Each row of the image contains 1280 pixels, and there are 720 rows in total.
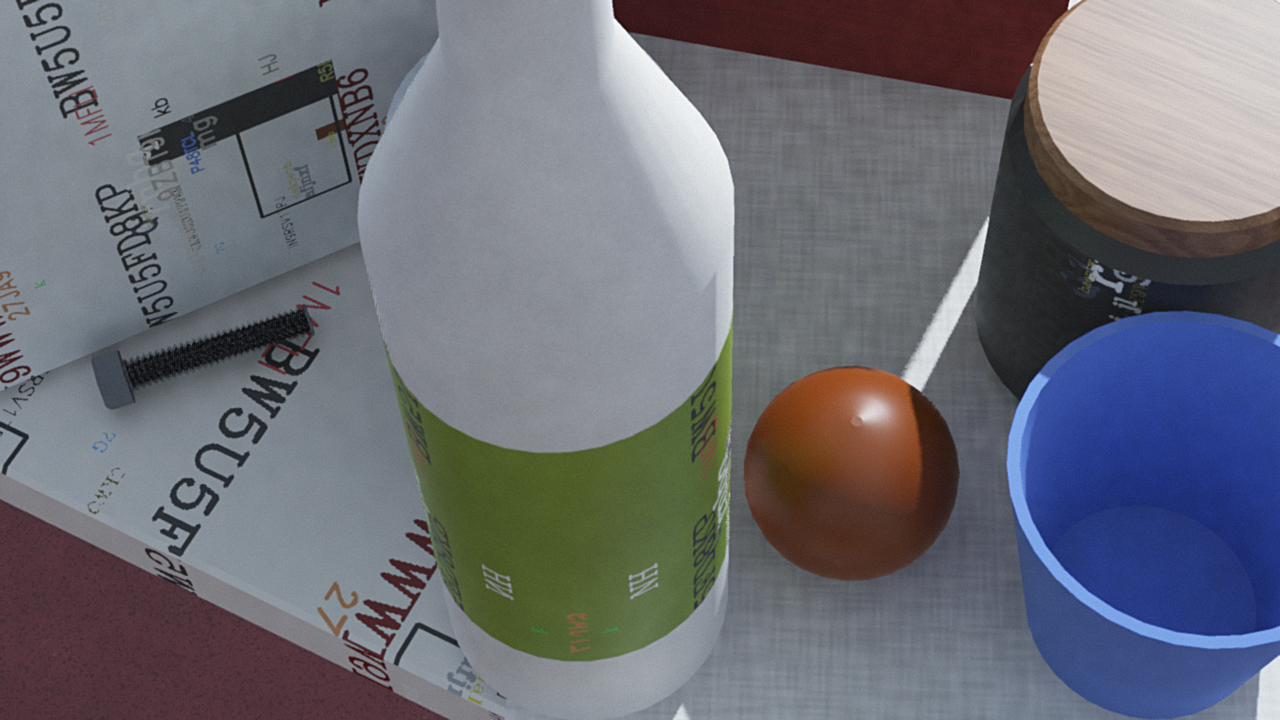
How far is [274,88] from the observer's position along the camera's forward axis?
60.9cm

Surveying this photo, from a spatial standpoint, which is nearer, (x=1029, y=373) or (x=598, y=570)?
(x=598, y=570)

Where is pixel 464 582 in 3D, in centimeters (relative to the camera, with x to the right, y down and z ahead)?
(-4.2, 5.4, 55.6)

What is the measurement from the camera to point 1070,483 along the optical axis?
609 mm

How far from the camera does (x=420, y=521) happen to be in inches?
25.16

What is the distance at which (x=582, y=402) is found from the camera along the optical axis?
459 mm

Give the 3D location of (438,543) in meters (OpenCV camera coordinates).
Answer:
(-0.049, 0.044, 0.556)

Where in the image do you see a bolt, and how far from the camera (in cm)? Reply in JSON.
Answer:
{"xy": [171, 362], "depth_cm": 65.5}

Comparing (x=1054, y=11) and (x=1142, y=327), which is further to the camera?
(x=1054, y=11)

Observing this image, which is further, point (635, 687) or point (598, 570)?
point (635, 687)

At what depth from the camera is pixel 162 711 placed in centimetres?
155.1

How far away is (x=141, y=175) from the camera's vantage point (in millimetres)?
612

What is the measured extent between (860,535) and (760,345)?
0.094 metres

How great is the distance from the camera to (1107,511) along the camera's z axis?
24.70 inches

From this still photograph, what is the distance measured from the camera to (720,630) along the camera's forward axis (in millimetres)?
617

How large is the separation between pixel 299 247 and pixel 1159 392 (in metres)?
0.249

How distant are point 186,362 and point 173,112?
87 millimetres

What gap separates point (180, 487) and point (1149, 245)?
0.275 meters

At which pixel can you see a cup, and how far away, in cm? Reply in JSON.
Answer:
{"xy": [1152, 510], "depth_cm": 62.7}
